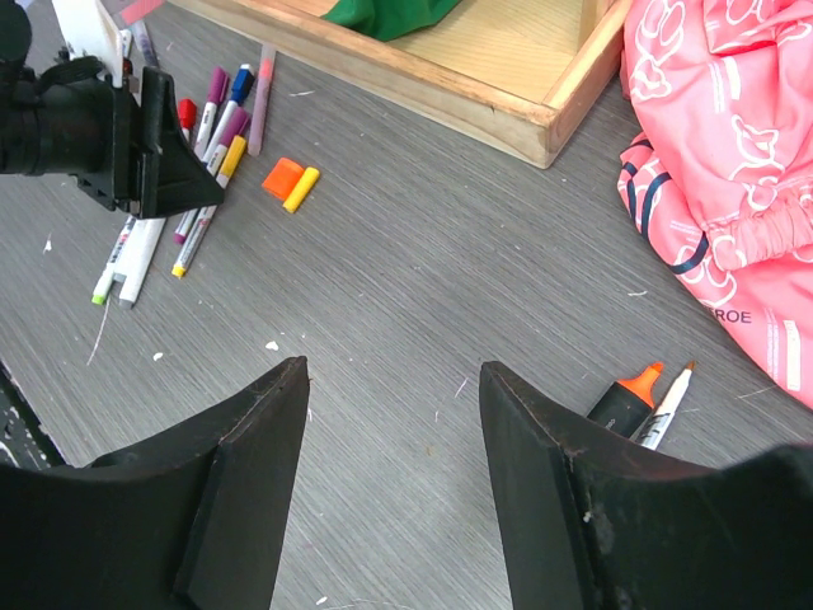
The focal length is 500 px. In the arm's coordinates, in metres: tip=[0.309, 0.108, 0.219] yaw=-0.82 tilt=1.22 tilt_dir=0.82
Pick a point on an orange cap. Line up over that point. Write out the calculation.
Orange cap: at (642, 384)
Spot straight below the gripper: (460, 437)
Offset right in the image ≈ 0.117 m
Offset up in the image ≈ 0.027 m
Image right, in the arm's axes = (cos(yaw), sin(yaw)) = (cos(-0.82), sin(-0.82)) = (0.682, -0.731)
Image up, in the arm's axes = (-sin(yaw), cos(yaw)) = (0.731, 0.682)
Move = offset right × image right + offset up × image up = 0.117 × (0.682, -0.731) + 0.027 × (0.731, 0.682) = (0.100, -0.067) m
Goal = tip + move = (0.309, 0.108) + (0.100, -0.067) = (0.409, 0.041) m
Length of the move = √(0.100² + (-0.067)²) = 0.120 m
Lined up already (within 0.02 m)? 0.120 ≥ 0.02, so no
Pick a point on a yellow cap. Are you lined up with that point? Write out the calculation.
Yellow cap: at (238, 145)
Spot straight below the gripper: (460, 437)
Offset right in the image ≈ -0.189 m
Offset up in the image ≈ 0.262 m
Image right, in the arm's axes = (cos(yaw), sin(yaw)) = (cos(-0.82), sin(-0.82)) = (0.682, -0.731)
Image up, in the arm's axes = (-sin(yaw), cos(yaw)) = (0.731, 0.682)
Move = offset right × image right + offset up × image up = -0.189 × (0.682, -0.731) + 0.262 × (0.731, 0.682) = (0.063, 0.317) m
Goal = tip + move = (0.309, 0.108) + (0.063, 0.317) = (0.372, 0.425) m
Length of the move = √(0.063² + 0.317²) = 0.323 m
Lined up (within 0.02 m)? 0.323 ≥ 0.02, so no
